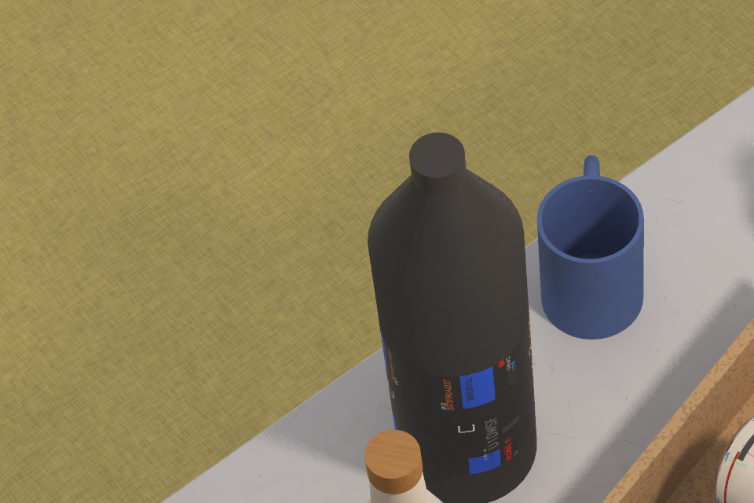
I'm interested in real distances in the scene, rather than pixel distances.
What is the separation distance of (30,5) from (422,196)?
1.338 meters

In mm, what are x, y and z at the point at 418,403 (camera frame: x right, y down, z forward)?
(24, 90, 1577)

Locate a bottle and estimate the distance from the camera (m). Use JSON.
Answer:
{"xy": [456, 324], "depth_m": 1.493}

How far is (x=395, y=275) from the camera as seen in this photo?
58.22 inches

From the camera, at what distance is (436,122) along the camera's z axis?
2587mm

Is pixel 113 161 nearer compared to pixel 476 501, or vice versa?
pixel 476 501

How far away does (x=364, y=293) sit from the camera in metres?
2.482

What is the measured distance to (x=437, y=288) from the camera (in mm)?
1471

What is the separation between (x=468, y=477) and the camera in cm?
163.6

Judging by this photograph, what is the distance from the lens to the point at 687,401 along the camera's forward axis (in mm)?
1609

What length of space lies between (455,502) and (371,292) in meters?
0.828

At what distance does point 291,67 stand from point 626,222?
0.975m

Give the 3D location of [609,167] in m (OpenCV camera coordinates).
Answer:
(0.221, -0.080, 2.541)

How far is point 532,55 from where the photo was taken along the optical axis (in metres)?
2.623

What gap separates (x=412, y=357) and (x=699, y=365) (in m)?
0.256

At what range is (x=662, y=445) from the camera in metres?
1.593

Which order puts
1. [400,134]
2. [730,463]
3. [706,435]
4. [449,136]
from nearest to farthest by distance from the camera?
[449,136]
[730,463]
[706,435]
[400,134]

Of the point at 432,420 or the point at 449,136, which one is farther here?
the point at 432,420
